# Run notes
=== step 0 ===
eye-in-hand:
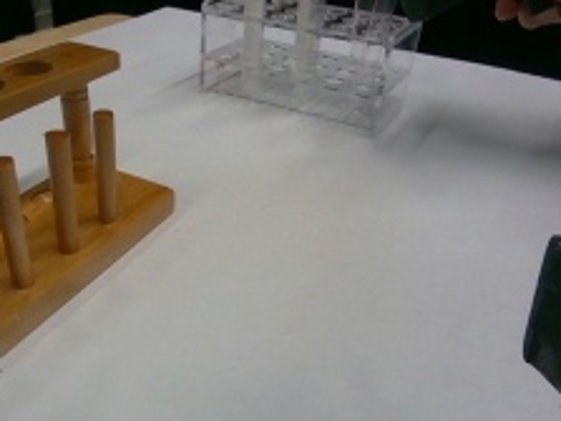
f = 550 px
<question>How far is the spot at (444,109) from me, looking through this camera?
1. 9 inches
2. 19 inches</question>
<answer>2.</answer>
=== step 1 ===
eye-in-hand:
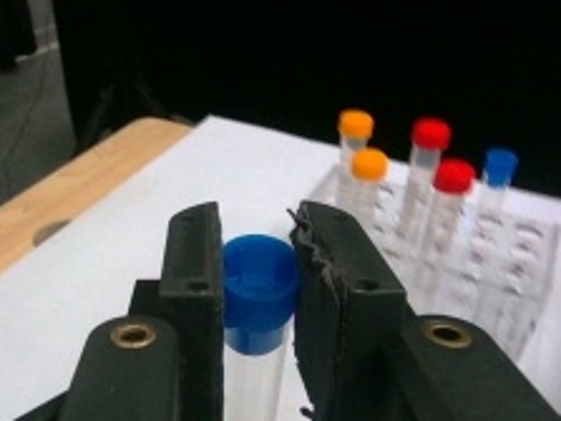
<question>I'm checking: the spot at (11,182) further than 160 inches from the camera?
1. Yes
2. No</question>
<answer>2.</answer>
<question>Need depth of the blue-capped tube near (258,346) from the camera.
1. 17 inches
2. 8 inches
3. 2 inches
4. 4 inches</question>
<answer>4.</answer>
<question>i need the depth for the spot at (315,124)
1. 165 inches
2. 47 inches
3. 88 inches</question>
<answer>2.</answer>
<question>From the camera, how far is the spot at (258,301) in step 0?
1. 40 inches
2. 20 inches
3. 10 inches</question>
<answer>3.</answer>
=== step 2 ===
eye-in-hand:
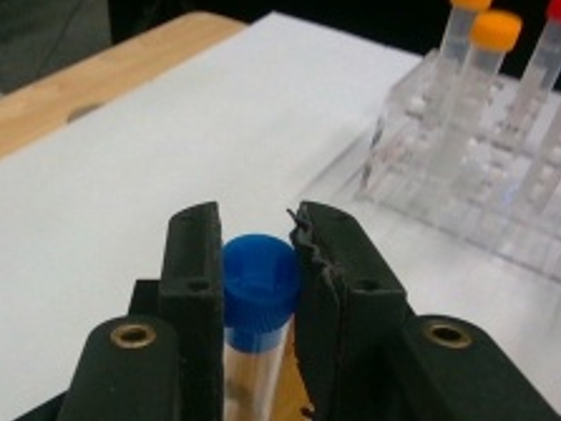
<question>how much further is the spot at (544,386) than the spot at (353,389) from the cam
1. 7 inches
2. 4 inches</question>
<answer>1.</answer>
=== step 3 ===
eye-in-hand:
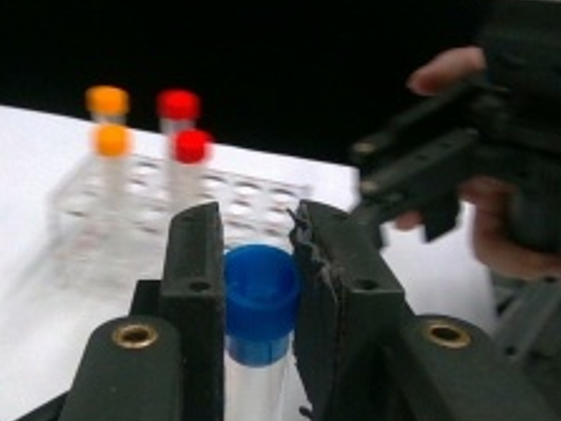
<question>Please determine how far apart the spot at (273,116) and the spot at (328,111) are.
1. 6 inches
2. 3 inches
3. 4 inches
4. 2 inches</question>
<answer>3.</answer>
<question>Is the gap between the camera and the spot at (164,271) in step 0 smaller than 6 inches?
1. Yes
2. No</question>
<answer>2.</answer>
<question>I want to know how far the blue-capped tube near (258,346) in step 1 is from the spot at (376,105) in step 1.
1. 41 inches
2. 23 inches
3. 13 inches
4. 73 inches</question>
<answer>1.</answer>
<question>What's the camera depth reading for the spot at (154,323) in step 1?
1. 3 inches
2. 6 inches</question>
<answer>1.</answer>
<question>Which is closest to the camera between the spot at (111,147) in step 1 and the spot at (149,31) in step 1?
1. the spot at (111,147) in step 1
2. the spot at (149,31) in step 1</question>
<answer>1.</answer>
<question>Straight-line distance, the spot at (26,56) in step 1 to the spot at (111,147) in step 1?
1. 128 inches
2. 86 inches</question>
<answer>2.</answer>
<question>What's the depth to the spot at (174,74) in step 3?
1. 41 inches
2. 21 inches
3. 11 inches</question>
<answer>1.</answer>
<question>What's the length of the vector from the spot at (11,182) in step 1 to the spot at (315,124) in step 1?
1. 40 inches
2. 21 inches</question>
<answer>1.</answer>
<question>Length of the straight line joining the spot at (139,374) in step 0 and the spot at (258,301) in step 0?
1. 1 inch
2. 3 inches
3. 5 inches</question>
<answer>2.</answer>
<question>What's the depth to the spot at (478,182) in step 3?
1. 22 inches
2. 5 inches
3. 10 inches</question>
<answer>3.</answer>
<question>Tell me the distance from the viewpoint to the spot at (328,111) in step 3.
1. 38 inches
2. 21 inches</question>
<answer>1.</answer>
